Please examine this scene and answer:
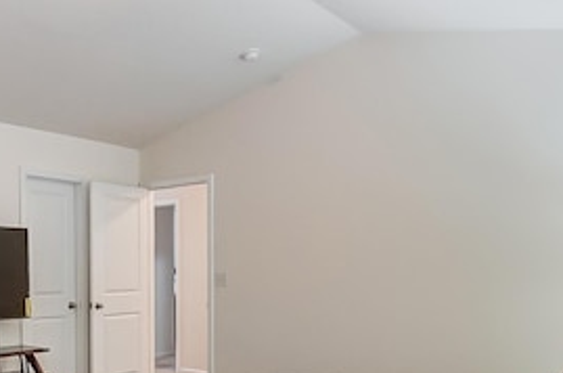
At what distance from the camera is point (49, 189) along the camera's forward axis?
496cm

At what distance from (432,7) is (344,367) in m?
2.42

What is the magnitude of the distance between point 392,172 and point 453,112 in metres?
0.52

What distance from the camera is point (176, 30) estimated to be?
13.3 feet

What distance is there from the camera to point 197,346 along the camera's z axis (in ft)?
23.0

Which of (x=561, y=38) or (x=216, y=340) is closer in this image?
(x=561, y=38)

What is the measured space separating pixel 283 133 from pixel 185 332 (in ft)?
10.7

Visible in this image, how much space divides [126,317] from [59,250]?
3.00ft

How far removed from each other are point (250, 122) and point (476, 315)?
2.21 metres

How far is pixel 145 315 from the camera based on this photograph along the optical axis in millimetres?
5610

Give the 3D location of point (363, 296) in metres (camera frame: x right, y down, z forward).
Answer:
(0.55, 0.80, 4.54)

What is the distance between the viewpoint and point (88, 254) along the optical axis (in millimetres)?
5079

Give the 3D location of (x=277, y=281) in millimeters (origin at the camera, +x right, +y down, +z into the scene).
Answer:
(-54, 759, 4855)

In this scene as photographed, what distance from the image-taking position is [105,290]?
5.17 metres

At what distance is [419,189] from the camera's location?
446 cm

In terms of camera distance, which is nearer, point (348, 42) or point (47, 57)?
point (47, 57)

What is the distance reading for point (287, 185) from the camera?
16.1ft

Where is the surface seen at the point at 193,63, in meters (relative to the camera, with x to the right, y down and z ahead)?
(-0.66, -0.86, 4.50)

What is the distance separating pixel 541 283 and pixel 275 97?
2.27 metres

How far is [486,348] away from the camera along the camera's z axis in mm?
4168

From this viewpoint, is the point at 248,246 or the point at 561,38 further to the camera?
the point at 248,246
